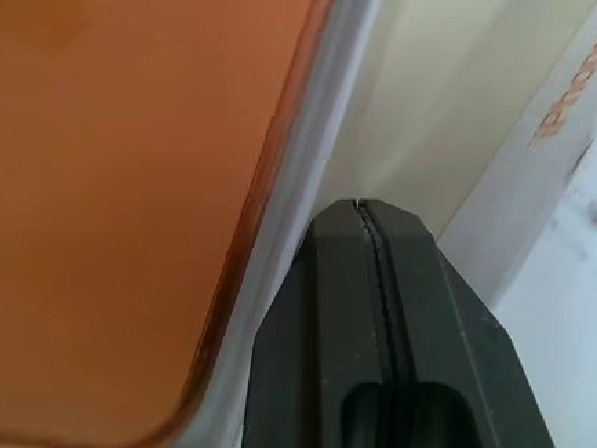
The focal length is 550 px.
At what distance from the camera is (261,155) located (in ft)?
0.281

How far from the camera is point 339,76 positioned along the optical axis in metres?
0.085

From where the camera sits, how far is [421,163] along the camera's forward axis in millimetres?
102

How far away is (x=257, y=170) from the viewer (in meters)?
0.085

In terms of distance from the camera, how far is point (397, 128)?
10.0 cm

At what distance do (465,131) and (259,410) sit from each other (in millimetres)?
69

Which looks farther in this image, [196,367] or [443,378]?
[196,367]

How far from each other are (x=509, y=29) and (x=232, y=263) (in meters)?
0.072

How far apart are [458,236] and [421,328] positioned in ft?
0.148

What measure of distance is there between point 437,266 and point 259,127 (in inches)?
1.37

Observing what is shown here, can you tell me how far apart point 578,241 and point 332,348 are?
2.60 inches

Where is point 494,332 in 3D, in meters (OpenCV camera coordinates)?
(0.023, 0.013, 0.065)

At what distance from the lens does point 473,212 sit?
0.104 meters

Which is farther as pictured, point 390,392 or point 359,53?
point 359,53

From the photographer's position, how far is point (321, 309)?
65mm

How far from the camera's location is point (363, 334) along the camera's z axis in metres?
0.063

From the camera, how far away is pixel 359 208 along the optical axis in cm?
8.1

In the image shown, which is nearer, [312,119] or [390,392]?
[390,392]

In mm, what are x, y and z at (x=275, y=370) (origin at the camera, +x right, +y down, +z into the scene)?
(-3, 16, 62)

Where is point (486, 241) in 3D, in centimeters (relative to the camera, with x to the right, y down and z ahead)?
(3.5, 0.3, 10.1)

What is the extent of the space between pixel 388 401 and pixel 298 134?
0.042 meters
